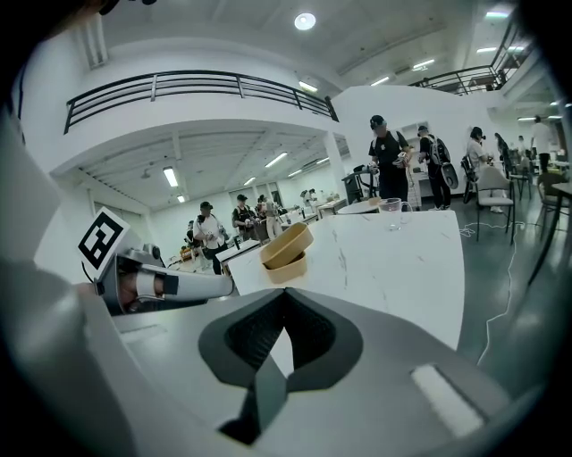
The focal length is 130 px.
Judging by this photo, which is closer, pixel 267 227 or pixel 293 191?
pixel 267 227

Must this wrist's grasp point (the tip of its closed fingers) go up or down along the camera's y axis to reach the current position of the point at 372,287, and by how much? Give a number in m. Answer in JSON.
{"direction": "down", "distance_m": 0.073}

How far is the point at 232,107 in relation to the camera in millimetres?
1752

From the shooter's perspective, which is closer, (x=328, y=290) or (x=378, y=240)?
(x=328, y=290)

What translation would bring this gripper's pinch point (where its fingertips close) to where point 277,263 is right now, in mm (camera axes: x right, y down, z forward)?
(-17, 57, 263)

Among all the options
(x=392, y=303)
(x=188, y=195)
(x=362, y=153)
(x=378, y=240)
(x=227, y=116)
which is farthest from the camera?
(x=188, y=195)

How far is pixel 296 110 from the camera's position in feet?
8.495

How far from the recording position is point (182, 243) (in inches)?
182.39

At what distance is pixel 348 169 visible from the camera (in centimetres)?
559.1

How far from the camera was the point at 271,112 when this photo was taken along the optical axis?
86.45 inches

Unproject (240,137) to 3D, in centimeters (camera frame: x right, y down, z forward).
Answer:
(-108.7, -210.6, 283.3)

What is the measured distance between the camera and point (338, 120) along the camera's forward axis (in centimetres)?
374.1

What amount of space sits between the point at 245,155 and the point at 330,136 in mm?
2649

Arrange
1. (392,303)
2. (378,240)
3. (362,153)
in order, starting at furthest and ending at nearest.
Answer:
(362,153), (378,240), (392,303)

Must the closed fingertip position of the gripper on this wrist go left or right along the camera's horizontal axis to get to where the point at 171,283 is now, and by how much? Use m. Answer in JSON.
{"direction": "left", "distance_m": 0.112}

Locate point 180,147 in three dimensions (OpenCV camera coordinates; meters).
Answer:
(-2.234, -1.635, 2.217)

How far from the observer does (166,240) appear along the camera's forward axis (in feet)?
14.097

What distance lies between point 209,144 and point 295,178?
4.165 metres

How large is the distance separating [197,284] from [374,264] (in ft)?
1.169

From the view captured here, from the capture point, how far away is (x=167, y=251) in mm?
4316

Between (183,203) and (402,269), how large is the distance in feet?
20.610

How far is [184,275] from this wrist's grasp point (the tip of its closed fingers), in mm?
101

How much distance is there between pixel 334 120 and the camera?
379.7 cm

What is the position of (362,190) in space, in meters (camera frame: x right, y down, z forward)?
(1.677, -0.749, 2.705)

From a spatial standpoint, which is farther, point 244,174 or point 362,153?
point 244,174

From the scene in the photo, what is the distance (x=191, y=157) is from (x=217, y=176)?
1.677 metres

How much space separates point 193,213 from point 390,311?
20.196 feet
